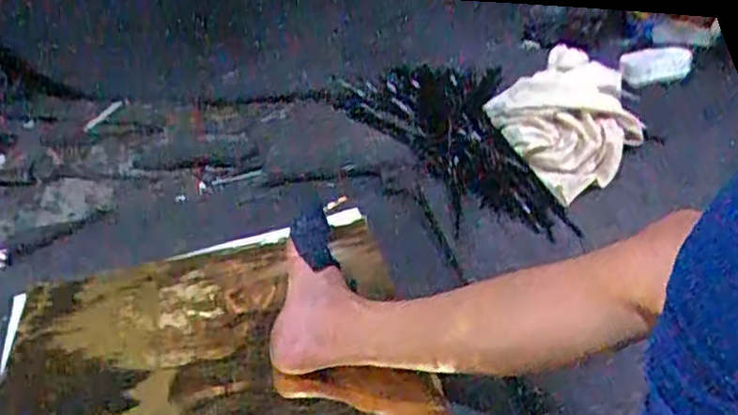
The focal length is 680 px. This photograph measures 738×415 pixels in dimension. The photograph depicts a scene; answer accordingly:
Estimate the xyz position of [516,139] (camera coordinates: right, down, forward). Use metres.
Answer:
(0.232, -0.107, 1.067)

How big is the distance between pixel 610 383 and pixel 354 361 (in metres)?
0.254

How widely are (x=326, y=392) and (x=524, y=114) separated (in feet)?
1.878

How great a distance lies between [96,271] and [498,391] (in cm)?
46.1

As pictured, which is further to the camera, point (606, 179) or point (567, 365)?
point (606, 179)

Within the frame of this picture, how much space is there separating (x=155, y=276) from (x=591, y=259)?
0.503 m

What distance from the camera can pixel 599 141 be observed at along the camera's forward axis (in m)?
1.067

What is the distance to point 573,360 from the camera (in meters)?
0.636

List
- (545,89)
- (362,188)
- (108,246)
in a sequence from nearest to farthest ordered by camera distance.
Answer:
(108,246) < (362,188) < (545,89)

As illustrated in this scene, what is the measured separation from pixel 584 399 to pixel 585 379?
0.074ft

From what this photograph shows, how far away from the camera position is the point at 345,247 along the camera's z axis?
962 millimetres

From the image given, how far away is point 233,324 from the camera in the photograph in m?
0.858

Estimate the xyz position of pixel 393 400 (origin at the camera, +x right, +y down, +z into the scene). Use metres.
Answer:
(0.027, 0.207, 0.731)

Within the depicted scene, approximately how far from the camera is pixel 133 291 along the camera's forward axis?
0.818m

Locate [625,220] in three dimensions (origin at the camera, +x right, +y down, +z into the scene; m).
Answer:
(0.390, 0.019, 1.036)

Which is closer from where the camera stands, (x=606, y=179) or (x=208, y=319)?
(x=208, y=319)

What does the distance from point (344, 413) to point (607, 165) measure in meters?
0.580

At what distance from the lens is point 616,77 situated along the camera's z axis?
1125 mm

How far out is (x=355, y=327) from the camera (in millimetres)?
714

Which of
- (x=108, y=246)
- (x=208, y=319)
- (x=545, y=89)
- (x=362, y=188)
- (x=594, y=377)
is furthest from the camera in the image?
(x=545, y=89)

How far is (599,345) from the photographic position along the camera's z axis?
630mm

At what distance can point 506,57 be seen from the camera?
50.93 inches

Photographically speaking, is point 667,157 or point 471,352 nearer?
point 471,352
